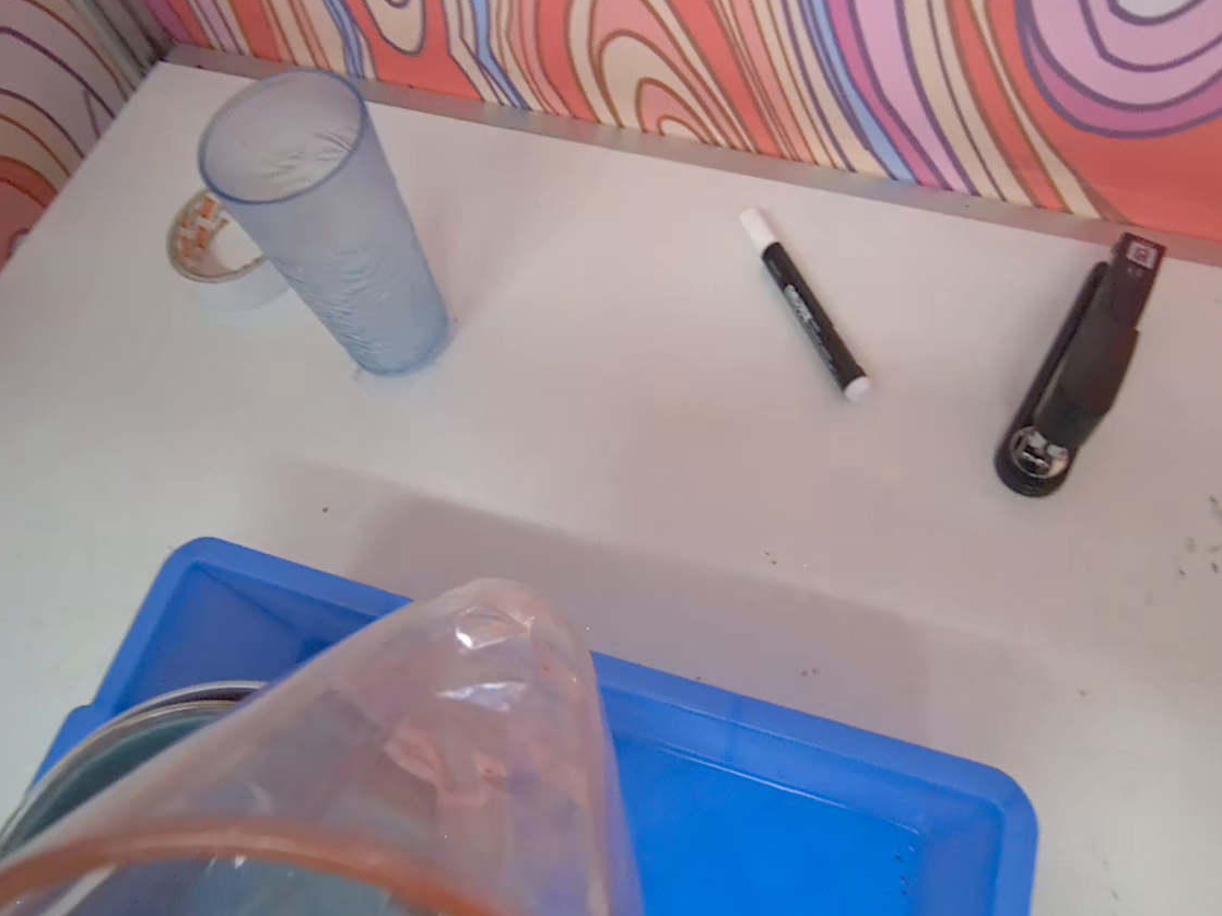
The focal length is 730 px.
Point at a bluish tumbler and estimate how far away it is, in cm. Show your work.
Position in the image: (343, 227)
Edges: (265, 254), (402, 198)
Apparent size = sqrt((402 - 265)**2 + (254 - 198)**2) = 148 px
Real size ~ 7.2 cm
Distance = focal length * real size / apparent size = 730 * 7.2 / 148 = 35.5 cm
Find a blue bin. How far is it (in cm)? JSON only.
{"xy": [838, 852], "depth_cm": 33.8}
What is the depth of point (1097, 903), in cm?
32.5
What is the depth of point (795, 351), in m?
0.444
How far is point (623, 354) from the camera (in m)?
0.456
